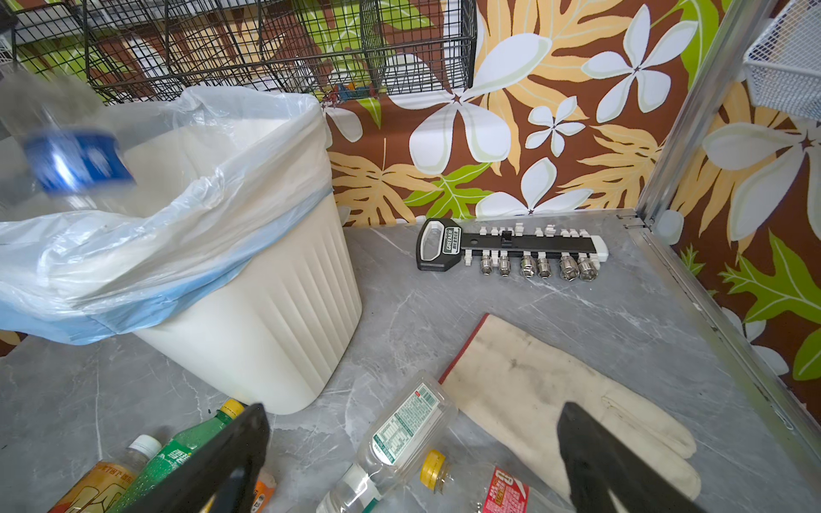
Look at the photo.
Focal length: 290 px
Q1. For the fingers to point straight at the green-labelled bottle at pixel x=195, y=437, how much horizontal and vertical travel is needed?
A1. left 0.238 m, down 0.228 m

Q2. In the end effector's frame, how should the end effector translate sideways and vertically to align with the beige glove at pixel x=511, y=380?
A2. right 0.129 m, down 0.201 m

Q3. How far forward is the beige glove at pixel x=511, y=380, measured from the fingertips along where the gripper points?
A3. around 0.190 m

